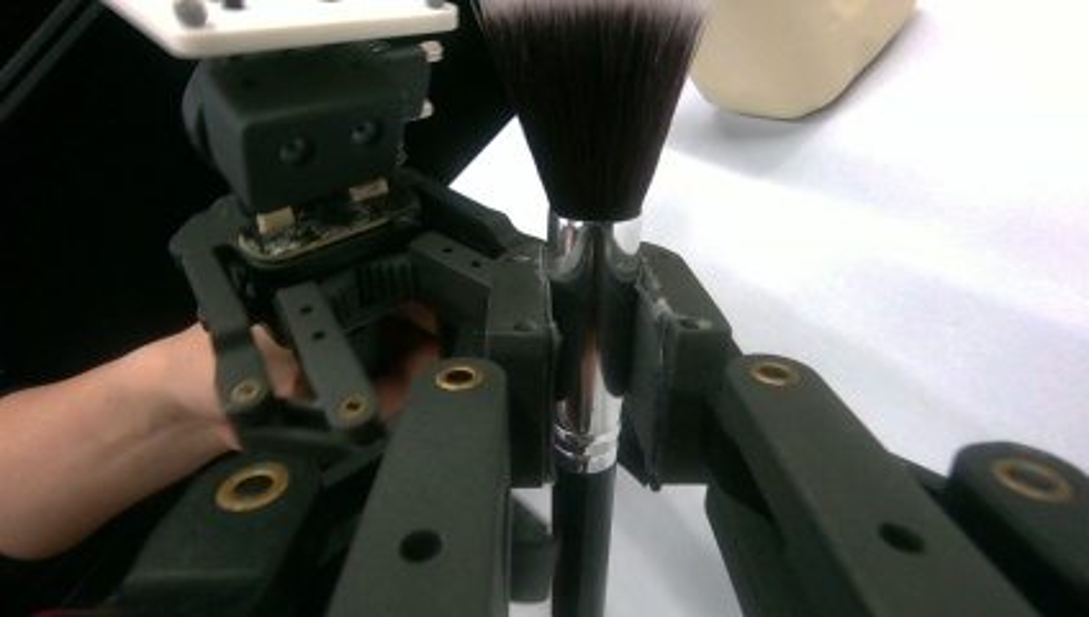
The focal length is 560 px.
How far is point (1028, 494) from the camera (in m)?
0.056
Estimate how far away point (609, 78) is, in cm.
7.4
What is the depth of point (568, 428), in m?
0.092
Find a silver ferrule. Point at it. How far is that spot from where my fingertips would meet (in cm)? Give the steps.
Where the fingertips would meet: at (587, 340), depth ≈ 11.2 cm
Silver ferrule: at (592, 248), depth ≈ 8.8 cm
Ahead = object depth - fingertip depth = 8.8 - 11.2 = -2.4 cm
Right of the fingertips ≈ -0.1 cm
Down from the fingertips ≈ -1.6 cm
Distance = sqrt(ahead^2 + right^2 + down^2) = sqrt((-2.4)^2 + (-0.1)^2 + (-1.6)^2) = 2.9 cm
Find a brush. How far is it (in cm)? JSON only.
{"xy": [592, 57], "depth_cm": 7.3}
